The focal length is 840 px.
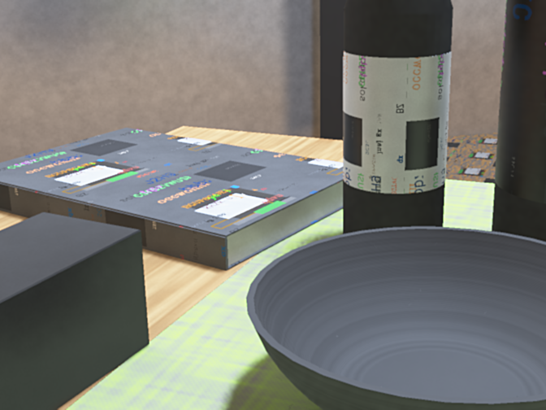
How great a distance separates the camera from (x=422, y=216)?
18.69 inches

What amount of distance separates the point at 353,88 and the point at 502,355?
0.173 meters

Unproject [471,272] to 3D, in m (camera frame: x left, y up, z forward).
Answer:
(-0.093, -0.032, 0.390)

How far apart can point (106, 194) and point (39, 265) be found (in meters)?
0.207

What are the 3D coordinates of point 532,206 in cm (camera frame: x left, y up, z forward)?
(-14.0, -0.1, 45.1)

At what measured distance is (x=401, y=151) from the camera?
0.459m

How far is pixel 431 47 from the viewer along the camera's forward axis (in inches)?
17.53

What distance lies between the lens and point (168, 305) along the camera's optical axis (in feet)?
1.409

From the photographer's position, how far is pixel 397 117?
17.85 inches

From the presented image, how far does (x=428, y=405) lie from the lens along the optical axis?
0.843ft

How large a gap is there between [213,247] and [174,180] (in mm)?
109

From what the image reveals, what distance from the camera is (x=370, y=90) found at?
17.89 inches

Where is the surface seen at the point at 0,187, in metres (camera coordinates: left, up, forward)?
(0.184, 0.012, 0.572)

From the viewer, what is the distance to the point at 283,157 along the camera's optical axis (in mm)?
615

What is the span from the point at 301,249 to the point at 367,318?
4.4 cm

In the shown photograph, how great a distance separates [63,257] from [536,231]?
25.3cm

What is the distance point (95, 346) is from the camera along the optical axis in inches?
13.96
